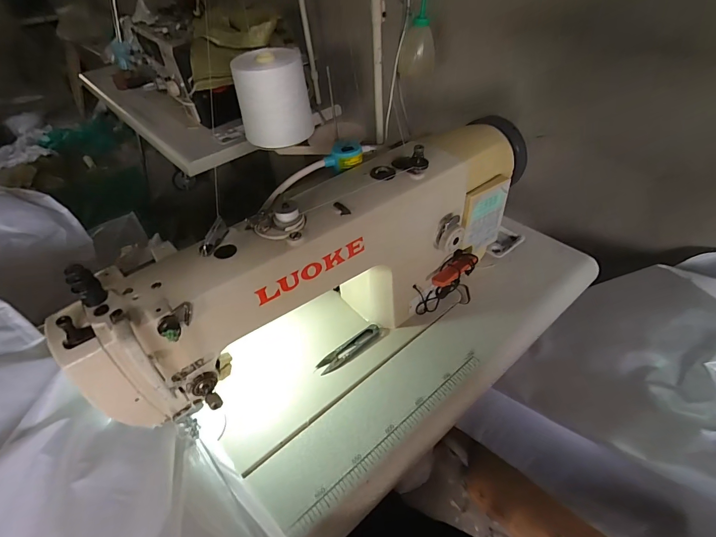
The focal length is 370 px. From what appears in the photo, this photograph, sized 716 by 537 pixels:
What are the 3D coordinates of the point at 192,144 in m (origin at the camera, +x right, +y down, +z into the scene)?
(-0.478, -0.357, 1.078)

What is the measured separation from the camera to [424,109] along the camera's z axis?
1121 mm

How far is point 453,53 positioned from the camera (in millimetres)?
988

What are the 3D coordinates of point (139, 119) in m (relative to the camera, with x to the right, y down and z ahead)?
(-0.772, -0.527, 1.315)

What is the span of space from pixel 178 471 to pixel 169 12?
7.159ft

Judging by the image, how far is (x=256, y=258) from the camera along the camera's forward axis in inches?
13.67

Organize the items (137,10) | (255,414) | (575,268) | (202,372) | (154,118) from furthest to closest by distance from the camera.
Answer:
1. (137,10)
2. (154,118)
3. (575,268)
4. (255,414)
5. (202,372)

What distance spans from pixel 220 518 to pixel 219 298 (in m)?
0.23

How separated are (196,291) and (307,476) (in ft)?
0.79

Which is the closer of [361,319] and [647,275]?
[361,319]

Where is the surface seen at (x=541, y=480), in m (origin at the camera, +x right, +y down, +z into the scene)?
(0.328, 0.381, 0.668)

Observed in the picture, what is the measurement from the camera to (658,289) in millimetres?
678

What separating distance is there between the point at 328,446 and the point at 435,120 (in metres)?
0.98

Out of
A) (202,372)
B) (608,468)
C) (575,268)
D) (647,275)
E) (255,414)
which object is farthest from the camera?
(647,275)

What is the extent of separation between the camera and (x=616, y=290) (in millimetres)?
762

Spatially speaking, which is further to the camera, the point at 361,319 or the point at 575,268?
the point at 575,268

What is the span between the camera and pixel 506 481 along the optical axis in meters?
0.93

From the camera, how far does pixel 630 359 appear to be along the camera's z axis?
605mm

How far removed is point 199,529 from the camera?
1.177 feet

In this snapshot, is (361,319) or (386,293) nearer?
(386,293)

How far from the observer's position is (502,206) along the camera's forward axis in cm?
53.6

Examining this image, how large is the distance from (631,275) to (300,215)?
0.71m

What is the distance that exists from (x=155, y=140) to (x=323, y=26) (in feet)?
2.14
